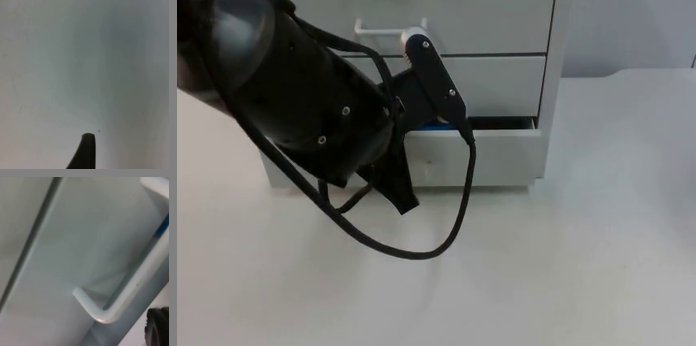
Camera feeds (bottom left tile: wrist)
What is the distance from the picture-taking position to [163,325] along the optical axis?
0.323 ft

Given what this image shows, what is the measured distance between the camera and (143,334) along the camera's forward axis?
0.211 metres

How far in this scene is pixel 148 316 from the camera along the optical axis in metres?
0.118

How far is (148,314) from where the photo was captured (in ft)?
0.384

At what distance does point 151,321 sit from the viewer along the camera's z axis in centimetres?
11.1

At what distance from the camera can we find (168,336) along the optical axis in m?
0.089
